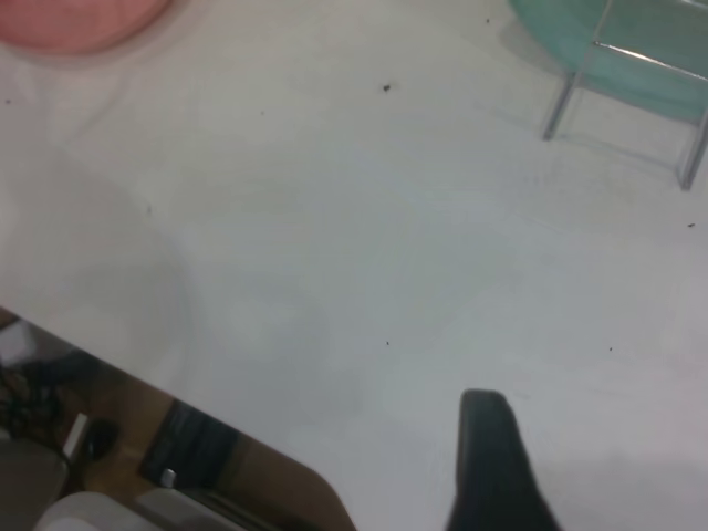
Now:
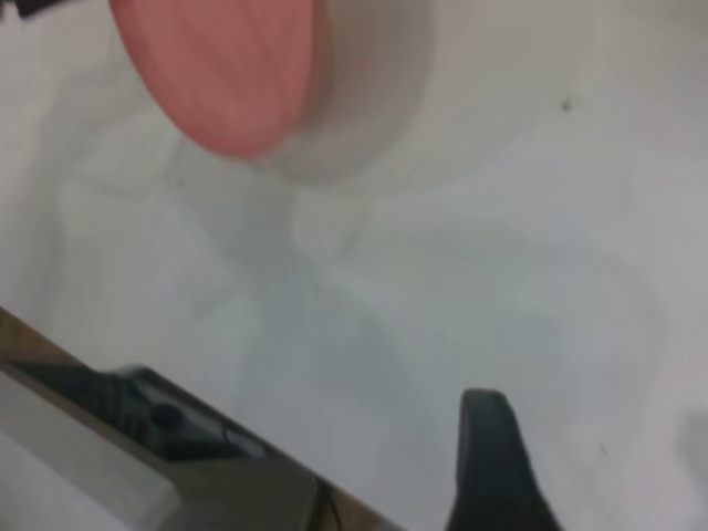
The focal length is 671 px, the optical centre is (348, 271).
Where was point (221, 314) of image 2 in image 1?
[41, 228]
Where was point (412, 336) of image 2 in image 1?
[239, 257]
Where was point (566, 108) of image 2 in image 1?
[386, 90]
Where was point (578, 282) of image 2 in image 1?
[382, 221]
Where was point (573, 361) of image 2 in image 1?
[372, 280]
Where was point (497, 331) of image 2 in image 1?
[314, 255]
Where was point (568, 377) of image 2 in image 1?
[367, 293]
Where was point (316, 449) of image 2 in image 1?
[134, 354]
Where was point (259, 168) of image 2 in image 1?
[99, 95]
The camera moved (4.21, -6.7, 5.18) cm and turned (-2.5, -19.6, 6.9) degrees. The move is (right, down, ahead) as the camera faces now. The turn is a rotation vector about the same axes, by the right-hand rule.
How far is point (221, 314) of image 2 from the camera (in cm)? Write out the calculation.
Match in image 1: (41, 228)
Lens distortion: small
With the camera's turn undone = (41, 228) rotated by (2.5, 19.6, -6.9) degrees = (284, 224)
Shift in y = 224 − 314 = -90 px
Pixels from centre = 224 − 271 = -47 px
Depth = (focal length × move down − pixels from centre × move ahead) / shift = (671 × (-6.7) − (-47) × 5.18) / (-90) = (-4495.7 − (-243.46)) / (-90) = -4252.24 / (-90) = 47.2 cm
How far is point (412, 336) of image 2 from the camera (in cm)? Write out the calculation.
Match in image 1: (239, 257)
Lens distortion: small
With the camera's turn undone = (239, 257) rotated by (2.5, 19.6, -6.9) degrees = (468, 227)
Shift in y = 227 − 336 = -109 px
Pixels from centre = 227 − 271 = -44 px
Depth = (focal length × move down − pixels from centre × move ahead) / shift = (671 × (-6.7) − (-44) × 5.18) / (-109) = (-4495.7 − (-227.92)) / (-109) = -4267.78 / (-109) = 39.2 cm
